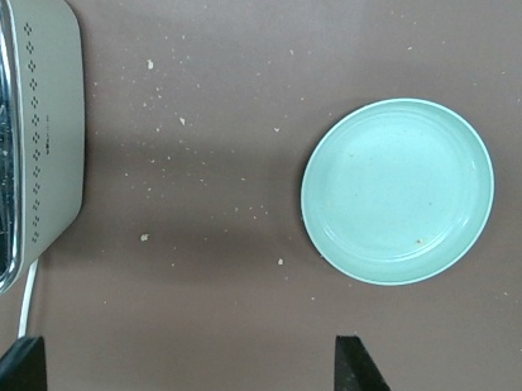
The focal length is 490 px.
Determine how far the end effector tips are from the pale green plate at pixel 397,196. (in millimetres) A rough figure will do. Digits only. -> 407
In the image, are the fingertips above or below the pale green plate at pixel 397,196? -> below
